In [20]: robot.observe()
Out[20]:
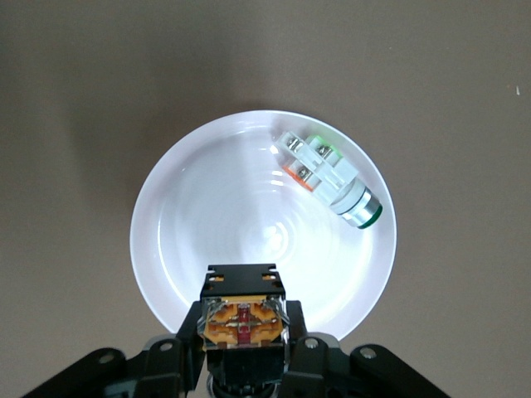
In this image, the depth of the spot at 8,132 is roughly 8.2 inches.
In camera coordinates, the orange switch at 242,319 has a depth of 5.1 inches.
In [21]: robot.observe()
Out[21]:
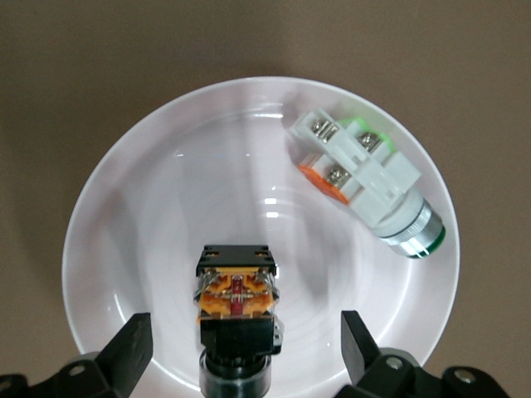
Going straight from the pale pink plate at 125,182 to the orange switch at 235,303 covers 2.8 inches.
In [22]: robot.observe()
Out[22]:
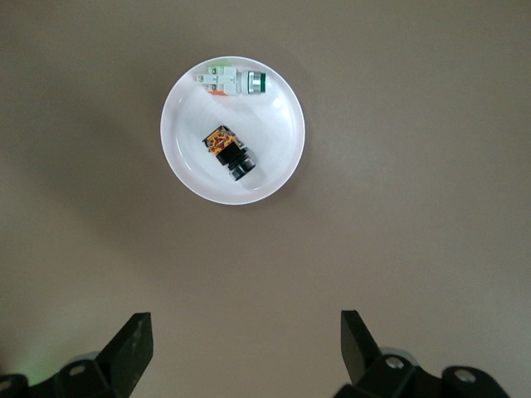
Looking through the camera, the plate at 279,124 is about 16.1 inches away.
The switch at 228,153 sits 15.7 inches from the camera.
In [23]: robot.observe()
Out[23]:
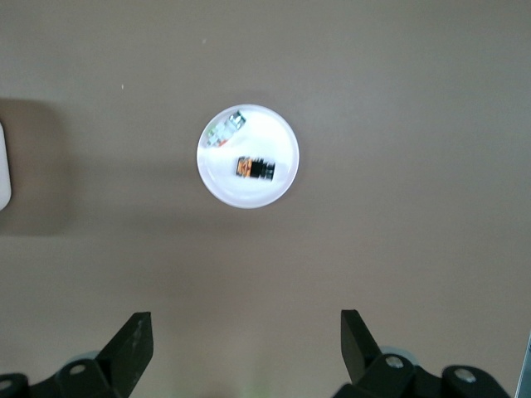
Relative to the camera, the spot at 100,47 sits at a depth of 22.0 inches.
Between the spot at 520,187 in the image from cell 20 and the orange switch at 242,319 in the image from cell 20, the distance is 9.6 inches.
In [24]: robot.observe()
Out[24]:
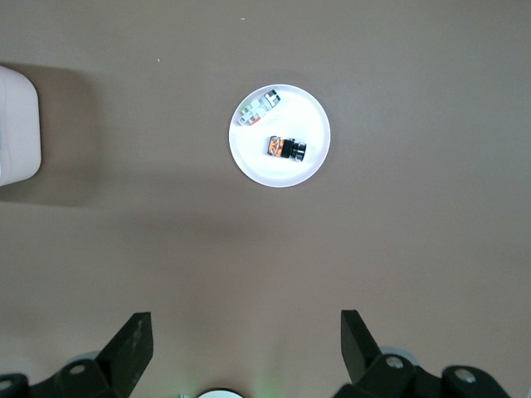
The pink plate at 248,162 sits 23.7 inches from the camera.
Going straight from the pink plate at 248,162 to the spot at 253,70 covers 6.5 inches.
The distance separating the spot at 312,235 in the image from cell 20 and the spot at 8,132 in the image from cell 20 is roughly 8.5 inches.
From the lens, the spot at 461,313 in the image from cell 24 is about 26.0 inches away.
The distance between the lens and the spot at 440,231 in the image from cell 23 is 24.5 inches.
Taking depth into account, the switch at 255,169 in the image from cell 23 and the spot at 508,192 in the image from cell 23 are 19.2 inches apart.
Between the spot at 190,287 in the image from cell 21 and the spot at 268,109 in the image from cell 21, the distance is 3.7 inches.
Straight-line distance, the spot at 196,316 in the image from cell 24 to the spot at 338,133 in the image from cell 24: 18.4 inches.
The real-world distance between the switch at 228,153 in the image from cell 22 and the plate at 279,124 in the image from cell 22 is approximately 2.9 inches.
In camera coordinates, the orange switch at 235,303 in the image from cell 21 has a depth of 5.4 inches.
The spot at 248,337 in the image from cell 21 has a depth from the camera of 5.4 inches.
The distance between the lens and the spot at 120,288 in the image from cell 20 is 9.3 inches.
